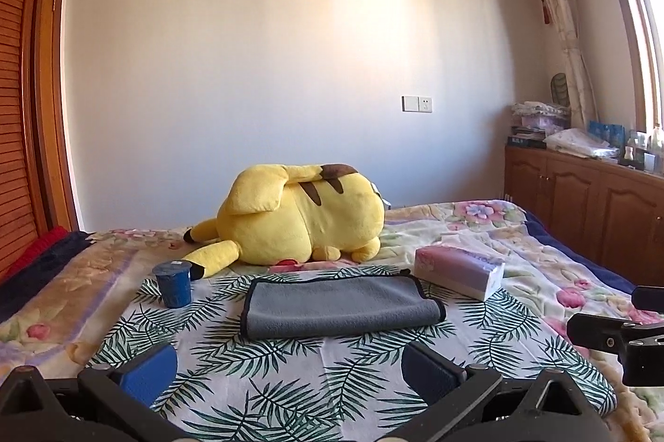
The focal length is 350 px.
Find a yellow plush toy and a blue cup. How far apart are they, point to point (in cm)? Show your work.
Yellow plush toy: pixel (302, 220), depth ≈ 73.5 cm
Blue cup: pixel (172, 284), depth ≈ 52.7 cm
Difference in the image plane ≈ 24.3 cm
Depth difference = 73.5 - 52.7 = 20.8 cm
Straight-line distance = sqrt(difference in the image plane^2 + depth difference^2) = sqrt(24.3^2 + 20.8^2) = 32.0 cm
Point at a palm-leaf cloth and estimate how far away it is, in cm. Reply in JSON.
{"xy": [288, 389], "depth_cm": 35.7}
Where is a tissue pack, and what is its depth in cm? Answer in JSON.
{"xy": [459, 270], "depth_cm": 52.9}
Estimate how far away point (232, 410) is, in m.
0.331
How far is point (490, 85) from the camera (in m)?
1.507
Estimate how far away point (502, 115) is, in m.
1.564
